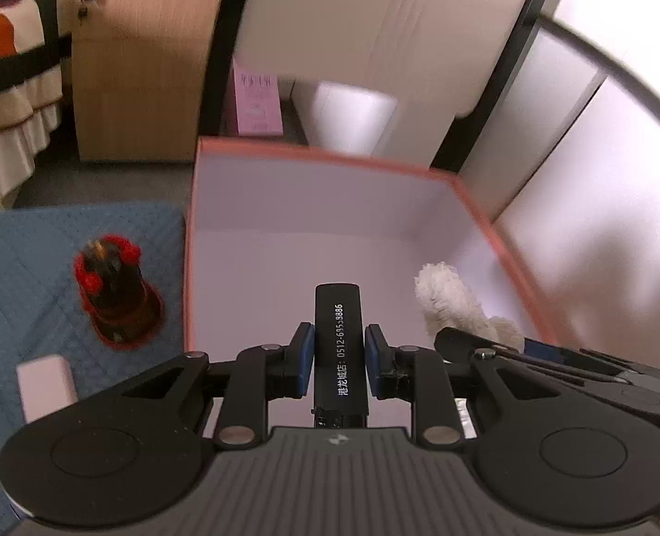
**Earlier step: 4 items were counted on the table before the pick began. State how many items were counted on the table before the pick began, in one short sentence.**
4 items were counted on the table.

**Work out how far the pink package at (257, 99) is from the camera's viewpoint. Measure in millimetres. Number only.**
1050

**Ranking the spot at (378, 39) and the spot at (374, 138) by distance from the camera, which comes out farther?**
spot at (374, 138)

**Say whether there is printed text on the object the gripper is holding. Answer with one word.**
Yes

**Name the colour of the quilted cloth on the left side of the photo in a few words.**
Dull blue

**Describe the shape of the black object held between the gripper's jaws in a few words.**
Long, thin and rectangular

